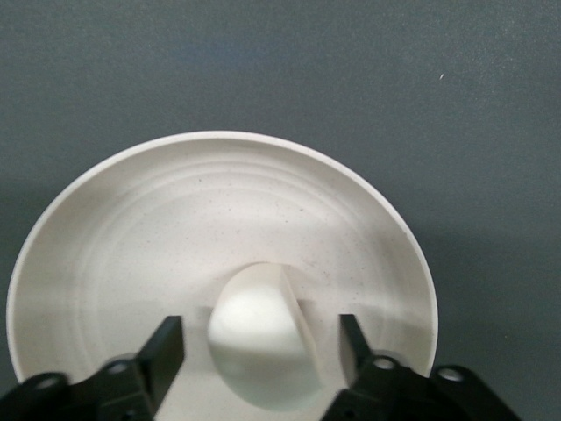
> What side-to-side motion aligns the claw with the plate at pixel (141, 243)? (in cm) A rough figure will do.
Left by 6 centimetres.
> how far is the plate off the gripper line vertically in the hand cam
(in cm) A rough figure will do.
Up by 5 centimetres.
